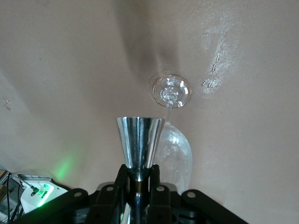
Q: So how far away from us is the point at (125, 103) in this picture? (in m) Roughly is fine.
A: 0.36
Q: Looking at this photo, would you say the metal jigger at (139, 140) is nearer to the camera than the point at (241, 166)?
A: yes
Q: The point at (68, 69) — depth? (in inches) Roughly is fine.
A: 13
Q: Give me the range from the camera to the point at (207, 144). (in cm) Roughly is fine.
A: 39
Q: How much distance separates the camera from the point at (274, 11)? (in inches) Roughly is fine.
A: 9
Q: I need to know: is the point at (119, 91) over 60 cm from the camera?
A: no
